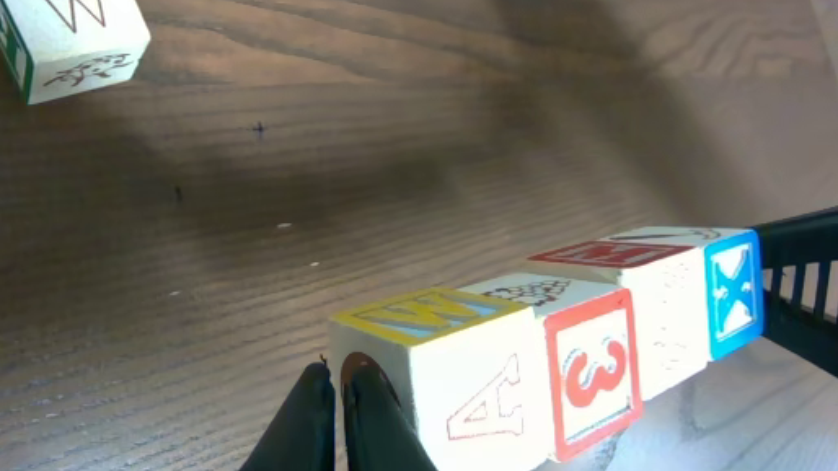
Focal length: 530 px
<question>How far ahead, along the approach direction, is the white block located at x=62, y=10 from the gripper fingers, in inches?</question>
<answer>~2.6 inches.</answer>
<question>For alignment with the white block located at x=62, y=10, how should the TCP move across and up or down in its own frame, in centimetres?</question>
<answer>6.9 centimetres left and 5.8 centimetres up.</answer>
